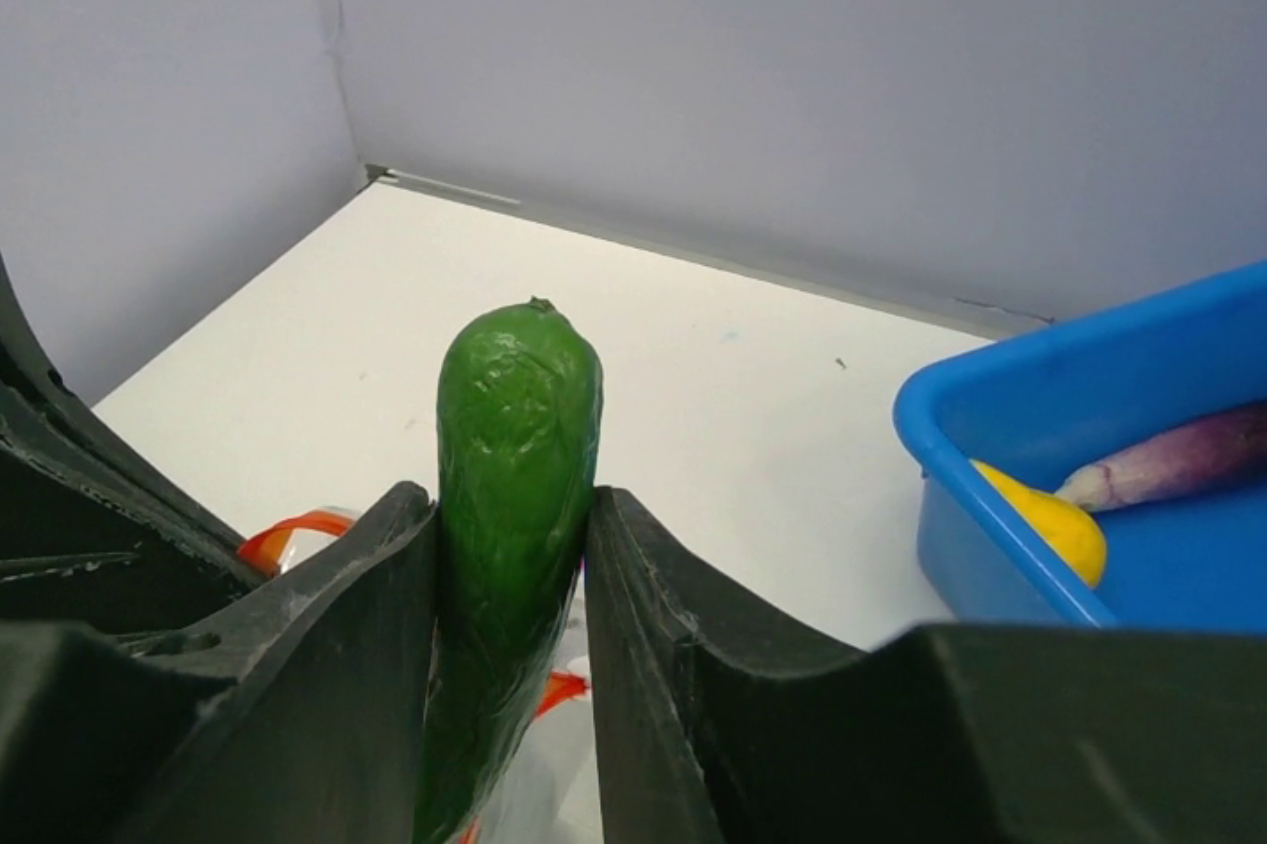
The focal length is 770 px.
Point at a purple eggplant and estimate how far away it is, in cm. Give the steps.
Position in the image: (1221, 449)
Edge pixels: (1165, 431), (1184, 496)
Size in pixels = sqrt((1184 - 1165)^2 + (496 - 431)^2) = 68 px
Physical size: about 3.8 cm
Depth = focal length * physical size / size in pixels = 770 * 3.8 / 68 = 43.0 cm
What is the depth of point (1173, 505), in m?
0.45
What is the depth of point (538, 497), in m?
0.12
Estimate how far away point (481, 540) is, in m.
0.12
